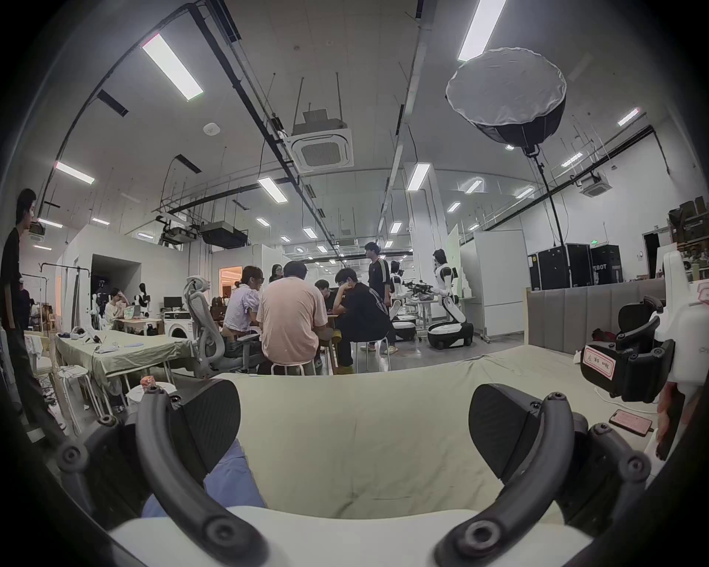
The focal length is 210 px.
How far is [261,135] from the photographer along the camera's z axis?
4.029 metres

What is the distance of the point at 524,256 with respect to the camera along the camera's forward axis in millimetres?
2822

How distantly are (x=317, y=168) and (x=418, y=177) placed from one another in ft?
7.192

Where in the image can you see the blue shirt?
[229,478]

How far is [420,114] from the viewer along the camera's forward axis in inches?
149.05

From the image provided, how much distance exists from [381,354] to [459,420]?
2777mm

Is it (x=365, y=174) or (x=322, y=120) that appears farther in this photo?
(x=365, y=174)

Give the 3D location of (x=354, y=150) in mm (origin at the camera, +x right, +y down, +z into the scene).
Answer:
(-10, -3835, 5229)

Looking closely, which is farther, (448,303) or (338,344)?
(448,303)

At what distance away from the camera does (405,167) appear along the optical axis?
5985 millimetres

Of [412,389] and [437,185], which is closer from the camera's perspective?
[412,389]

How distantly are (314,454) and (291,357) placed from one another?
1.023 metres

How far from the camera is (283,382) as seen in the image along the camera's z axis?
3.227 ft

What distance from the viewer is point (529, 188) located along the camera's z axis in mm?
5928

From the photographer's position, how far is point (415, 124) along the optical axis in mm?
4157

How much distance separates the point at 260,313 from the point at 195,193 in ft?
23.528

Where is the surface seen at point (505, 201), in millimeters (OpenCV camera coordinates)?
(6295, -3460, 6914)

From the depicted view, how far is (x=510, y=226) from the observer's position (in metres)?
6.968

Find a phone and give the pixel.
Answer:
[631,421]
